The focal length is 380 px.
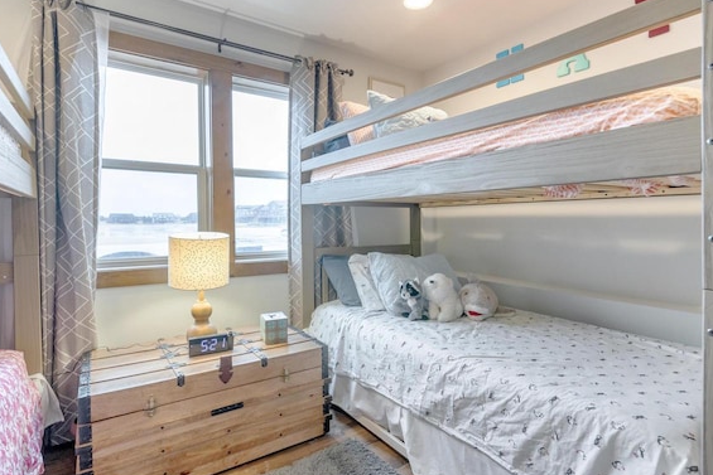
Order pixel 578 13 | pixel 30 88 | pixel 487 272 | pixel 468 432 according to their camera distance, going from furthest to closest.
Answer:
pixel 487 272 → pixel 578 13 → pixel 30 88 → pixel 468 432

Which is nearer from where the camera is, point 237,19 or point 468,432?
point 468,432

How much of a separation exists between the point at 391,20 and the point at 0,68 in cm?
198

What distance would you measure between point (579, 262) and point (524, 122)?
1300 mm

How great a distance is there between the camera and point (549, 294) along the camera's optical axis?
7.30 ft

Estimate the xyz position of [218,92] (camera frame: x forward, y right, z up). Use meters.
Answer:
(2.24, -0.83, 0.87)

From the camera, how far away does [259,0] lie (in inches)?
82.8

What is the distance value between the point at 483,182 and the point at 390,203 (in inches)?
57.5

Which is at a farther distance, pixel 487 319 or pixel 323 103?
pixel 323 103

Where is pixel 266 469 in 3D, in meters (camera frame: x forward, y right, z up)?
(1.65, -0.39, -1.01)

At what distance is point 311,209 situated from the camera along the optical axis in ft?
8.02

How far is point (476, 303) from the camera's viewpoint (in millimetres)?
2035

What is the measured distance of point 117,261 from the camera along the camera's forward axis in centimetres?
202

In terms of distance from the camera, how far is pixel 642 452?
94 cm

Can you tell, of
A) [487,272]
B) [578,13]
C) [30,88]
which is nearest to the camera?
[30,88]

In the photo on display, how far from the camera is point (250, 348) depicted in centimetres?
185

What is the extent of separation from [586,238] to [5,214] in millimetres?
2957

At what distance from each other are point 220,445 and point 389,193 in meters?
1.31

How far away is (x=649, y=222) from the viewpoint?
6.36ft

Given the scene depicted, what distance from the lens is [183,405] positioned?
4.95ft

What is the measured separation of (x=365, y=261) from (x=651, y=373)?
1445 millimetres

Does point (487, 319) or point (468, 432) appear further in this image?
point (487, 319)

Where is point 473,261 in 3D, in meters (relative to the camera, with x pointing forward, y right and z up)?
(2.81, 0.86, -0.18)
